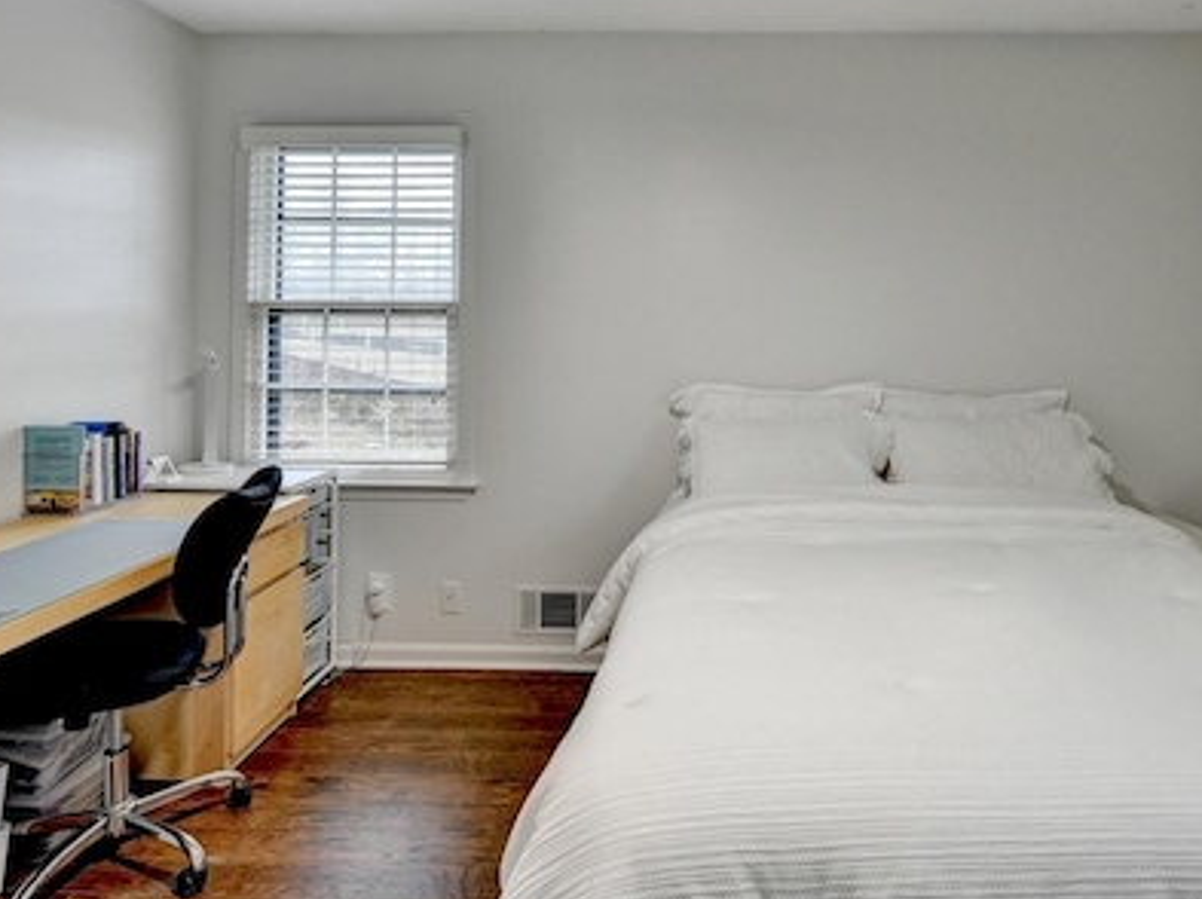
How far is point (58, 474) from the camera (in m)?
2.605
